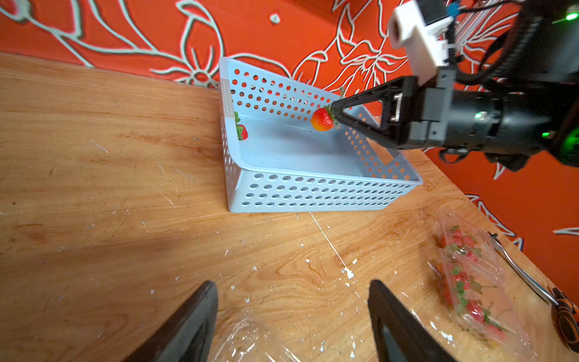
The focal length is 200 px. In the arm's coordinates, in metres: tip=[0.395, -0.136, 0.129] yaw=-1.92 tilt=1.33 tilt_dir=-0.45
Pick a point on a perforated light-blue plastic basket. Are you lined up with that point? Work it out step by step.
Perforated light-blue plastic basket: at (313, 191)
Going straight down, the gripper lands at: (239, 342)
Offset right in the picture ≈ 0.052 m
Offset up in the picture ≈ 0.132 m
Picture right, in the arm's axes = (cos(yaw), sin(yaw)) = (cos(-1.92), sin(-1.92)) = (-0.342, -0.940)
Picture up, in the arm's axes = (-sin(yaw), cos(yaw)) = (0.940, -0.342)
Move = offset right · picture right + offset up · picture up = 0.052 · (-0.342, -0.940) + 0.132 · (0.940, -0.342) = (0.106, -0.094) m
New position = tip + move = (0.395, -0.136) + (0.106, -0.094) = (0.501, -0.230) m
Length of the move = √(0.106² + (-0.094)²) = 0.142 m
Lined up (within 0.02 m)? 0.142 ≥ 0.02, so no
